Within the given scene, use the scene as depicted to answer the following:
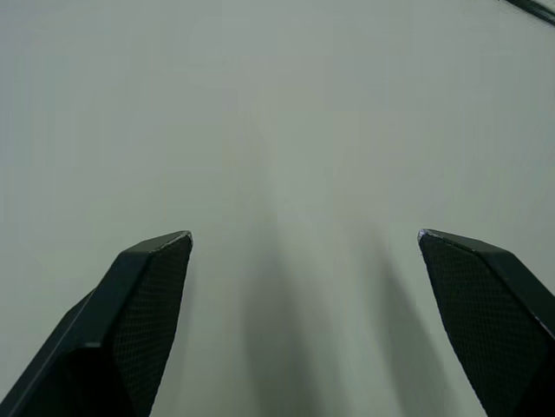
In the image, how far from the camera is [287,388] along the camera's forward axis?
4.13 inches

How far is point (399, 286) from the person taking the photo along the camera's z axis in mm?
120

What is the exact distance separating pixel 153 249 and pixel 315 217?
77mm

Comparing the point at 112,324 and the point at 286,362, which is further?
the point at 286,362

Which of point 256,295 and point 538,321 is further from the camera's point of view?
point 256,295

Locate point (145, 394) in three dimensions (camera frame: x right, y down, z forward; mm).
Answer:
(-26, 37, 67)

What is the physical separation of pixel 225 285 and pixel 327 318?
3.7cm

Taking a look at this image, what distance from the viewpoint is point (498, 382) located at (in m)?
0.066

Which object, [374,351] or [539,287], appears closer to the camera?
[539,287]

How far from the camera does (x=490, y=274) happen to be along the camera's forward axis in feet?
0.223

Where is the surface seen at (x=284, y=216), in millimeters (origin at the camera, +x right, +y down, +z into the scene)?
(3, 4, 140)

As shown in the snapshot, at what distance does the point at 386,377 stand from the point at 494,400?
40 millimetres

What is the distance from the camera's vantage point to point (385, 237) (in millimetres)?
132

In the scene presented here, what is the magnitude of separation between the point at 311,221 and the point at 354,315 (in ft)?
0.131

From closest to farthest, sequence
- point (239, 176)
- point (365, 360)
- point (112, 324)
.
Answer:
point (112, 324)
point (365, 360)
point (239, 176)

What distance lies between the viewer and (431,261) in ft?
0.314

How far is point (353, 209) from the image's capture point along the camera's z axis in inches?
5.51

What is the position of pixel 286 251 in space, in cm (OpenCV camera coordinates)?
(0.4, 1.7, 13.1)

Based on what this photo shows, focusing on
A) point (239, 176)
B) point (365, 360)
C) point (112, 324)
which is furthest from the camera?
point (239, 176)

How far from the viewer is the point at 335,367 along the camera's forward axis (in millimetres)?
106

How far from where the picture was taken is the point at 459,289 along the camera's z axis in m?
0.081

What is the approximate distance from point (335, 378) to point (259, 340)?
26 mm

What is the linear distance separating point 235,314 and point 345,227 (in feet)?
0.176
